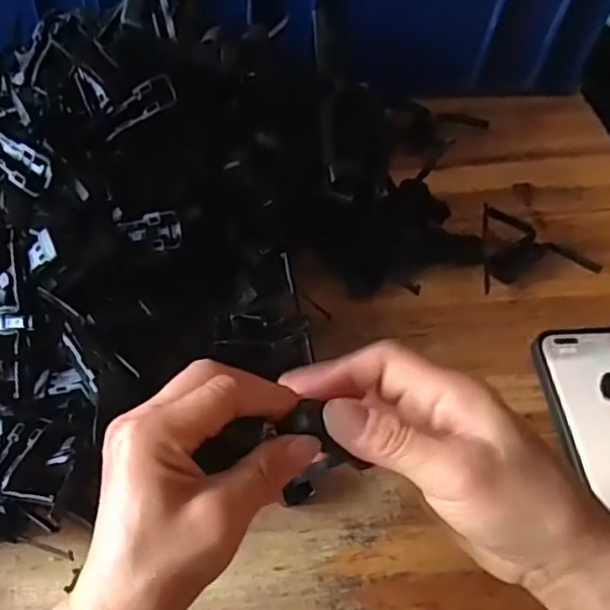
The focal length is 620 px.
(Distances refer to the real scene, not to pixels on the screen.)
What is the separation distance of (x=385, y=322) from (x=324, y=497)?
14.0 cm

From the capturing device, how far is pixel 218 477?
0.741 ft

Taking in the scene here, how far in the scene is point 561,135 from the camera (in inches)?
23.33

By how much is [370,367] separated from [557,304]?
0.230 meters

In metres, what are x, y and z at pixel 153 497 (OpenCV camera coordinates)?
(-0.055, 0.070, 0.212)

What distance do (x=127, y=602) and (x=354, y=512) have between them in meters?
0.167

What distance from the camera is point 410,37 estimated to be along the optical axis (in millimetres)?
612

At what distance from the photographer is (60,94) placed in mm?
373

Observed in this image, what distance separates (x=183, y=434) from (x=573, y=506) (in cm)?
14.7

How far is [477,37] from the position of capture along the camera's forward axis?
59.1 centimetres

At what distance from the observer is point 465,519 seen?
0.244 metres

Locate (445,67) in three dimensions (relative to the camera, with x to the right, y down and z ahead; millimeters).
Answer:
(112, -194, 614)

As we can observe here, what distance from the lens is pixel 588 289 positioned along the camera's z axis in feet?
1.561

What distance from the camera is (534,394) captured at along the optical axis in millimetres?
409

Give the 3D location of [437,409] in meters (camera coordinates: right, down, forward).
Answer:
(0.052, 0.046, 0.265)

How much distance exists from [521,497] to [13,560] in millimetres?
253

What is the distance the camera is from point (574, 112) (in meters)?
0.612
